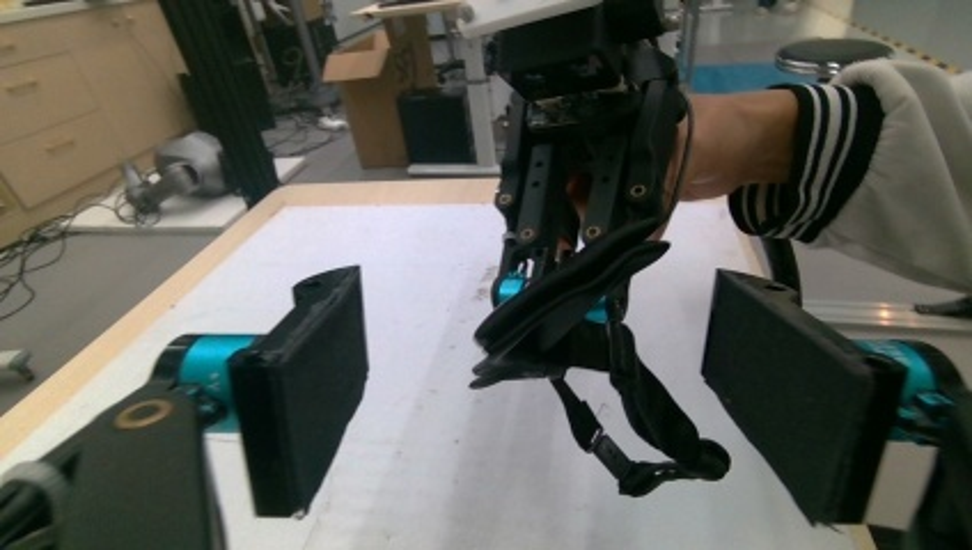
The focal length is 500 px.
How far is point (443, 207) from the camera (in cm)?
56.0
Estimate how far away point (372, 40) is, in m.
2.423
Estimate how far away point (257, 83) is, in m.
3.289
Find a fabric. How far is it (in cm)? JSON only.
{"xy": [872, 202], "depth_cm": 25.6}
